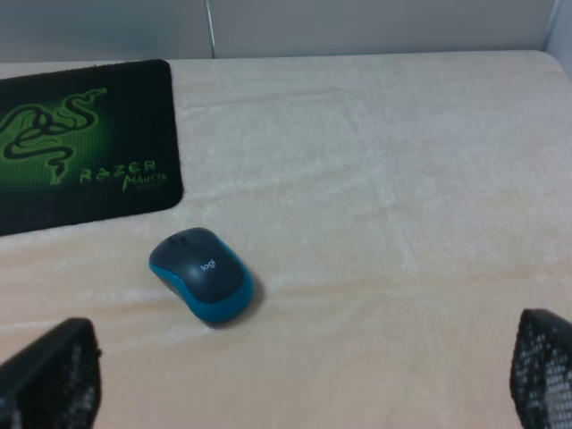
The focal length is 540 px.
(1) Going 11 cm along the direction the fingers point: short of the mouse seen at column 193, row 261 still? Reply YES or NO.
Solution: YES
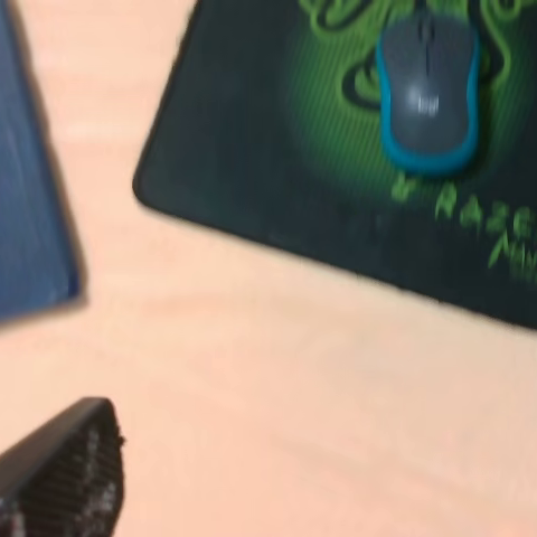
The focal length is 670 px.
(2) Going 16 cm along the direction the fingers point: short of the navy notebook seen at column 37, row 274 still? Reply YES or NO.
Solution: YES
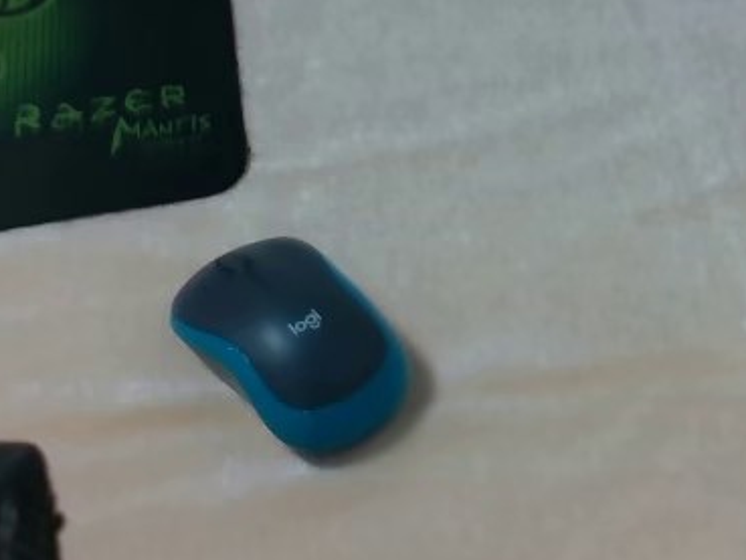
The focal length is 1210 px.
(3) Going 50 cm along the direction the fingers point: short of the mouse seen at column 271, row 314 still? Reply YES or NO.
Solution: NO
